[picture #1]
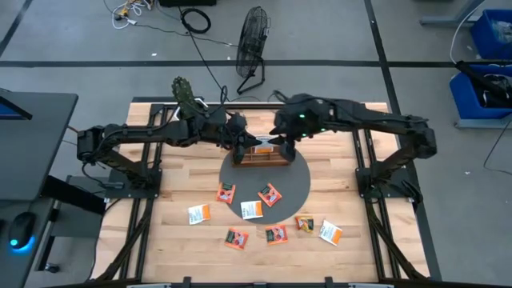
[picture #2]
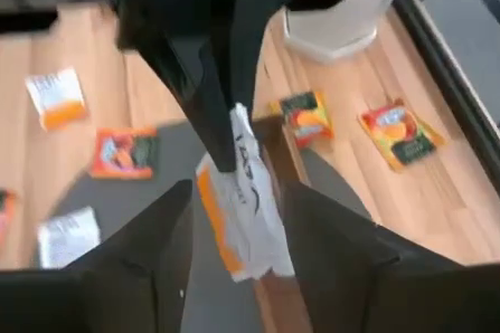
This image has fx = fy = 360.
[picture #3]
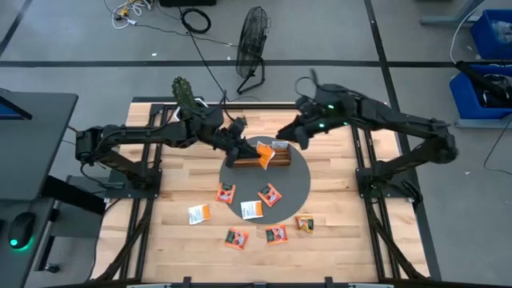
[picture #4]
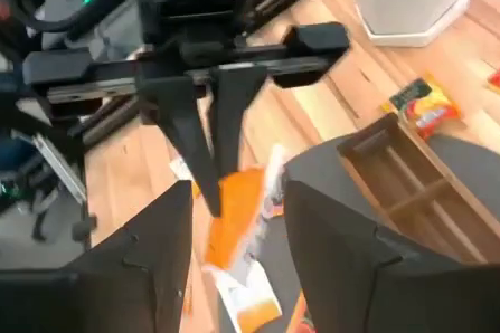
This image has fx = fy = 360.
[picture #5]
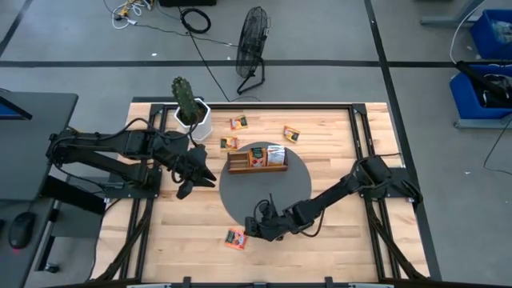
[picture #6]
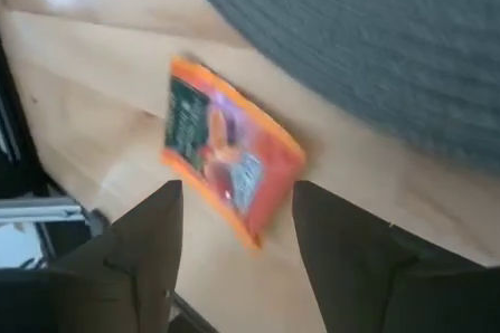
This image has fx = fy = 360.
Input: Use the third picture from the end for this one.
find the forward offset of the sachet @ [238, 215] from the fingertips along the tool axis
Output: 5.5 centimeters
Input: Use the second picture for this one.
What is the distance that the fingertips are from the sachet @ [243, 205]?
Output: 4.0 centimeters
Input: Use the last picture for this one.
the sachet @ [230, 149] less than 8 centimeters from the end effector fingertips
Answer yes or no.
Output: yes
